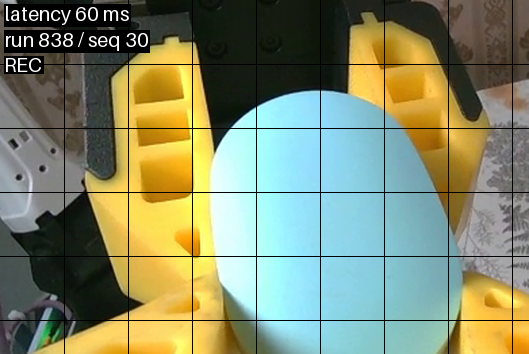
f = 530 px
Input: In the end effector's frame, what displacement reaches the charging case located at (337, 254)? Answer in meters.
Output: left by 0.001; up by 0.016; back by 0.005
